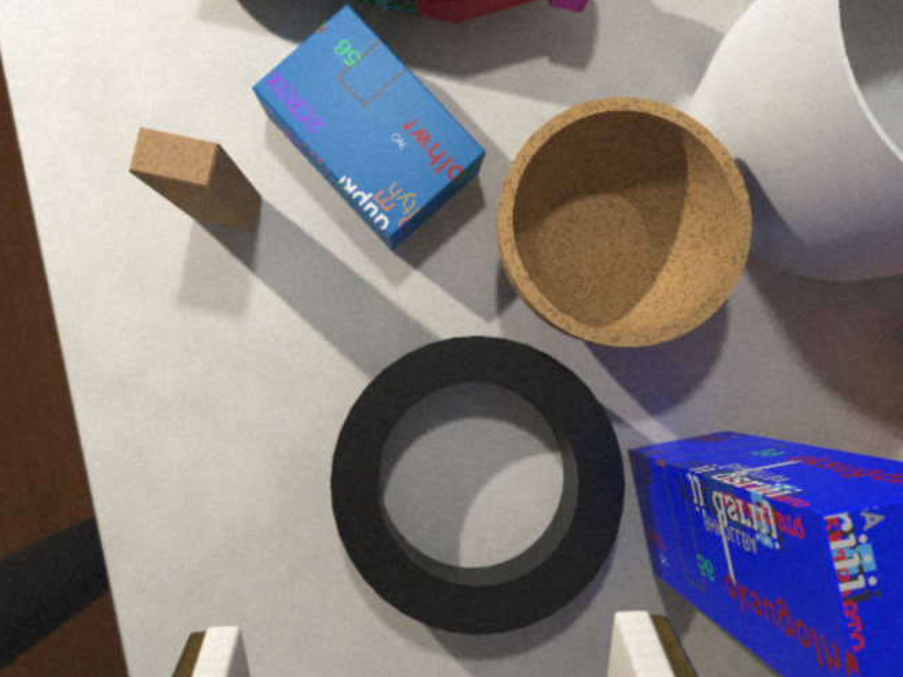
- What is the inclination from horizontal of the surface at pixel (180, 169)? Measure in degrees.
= 0
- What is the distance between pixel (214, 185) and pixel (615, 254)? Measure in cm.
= 16.0
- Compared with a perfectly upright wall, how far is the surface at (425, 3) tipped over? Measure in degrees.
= 3
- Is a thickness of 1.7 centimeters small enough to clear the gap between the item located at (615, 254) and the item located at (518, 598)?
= Nope
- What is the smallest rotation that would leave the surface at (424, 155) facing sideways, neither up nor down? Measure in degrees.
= 90
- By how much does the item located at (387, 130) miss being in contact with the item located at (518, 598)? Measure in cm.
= 4.2
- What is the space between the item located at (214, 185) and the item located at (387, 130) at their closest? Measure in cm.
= 2.5
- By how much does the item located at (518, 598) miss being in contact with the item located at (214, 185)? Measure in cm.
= 8.0
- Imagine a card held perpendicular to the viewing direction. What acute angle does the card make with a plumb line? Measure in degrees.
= 85
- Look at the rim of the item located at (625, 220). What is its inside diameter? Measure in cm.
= 8.0
